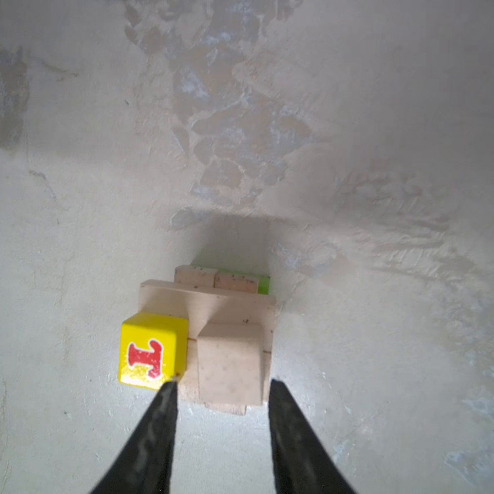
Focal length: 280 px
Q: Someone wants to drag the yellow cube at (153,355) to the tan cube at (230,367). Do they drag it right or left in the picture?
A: right
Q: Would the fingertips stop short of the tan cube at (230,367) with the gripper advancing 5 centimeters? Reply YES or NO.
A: NO.
